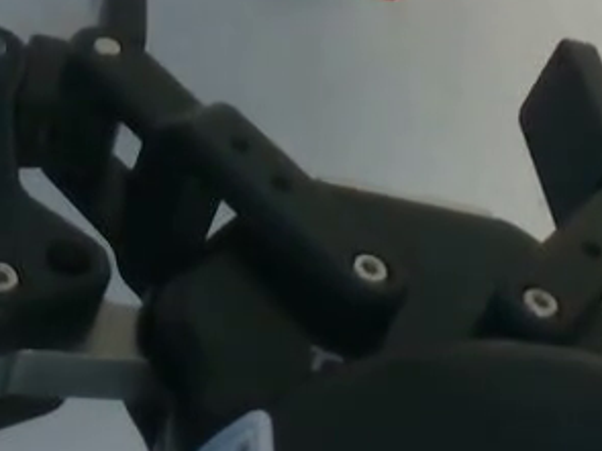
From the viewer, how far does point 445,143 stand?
0.402 m

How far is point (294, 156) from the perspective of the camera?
396 mm

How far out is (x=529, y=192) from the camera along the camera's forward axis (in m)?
0.423

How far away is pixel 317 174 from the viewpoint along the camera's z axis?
1.321ft

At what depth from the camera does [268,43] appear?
14.34 inches

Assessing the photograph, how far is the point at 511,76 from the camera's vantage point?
1.269ft

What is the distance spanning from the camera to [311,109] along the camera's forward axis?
384 millimetres

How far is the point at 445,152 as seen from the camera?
1.327 feet

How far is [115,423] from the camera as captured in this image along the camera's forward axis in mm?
480
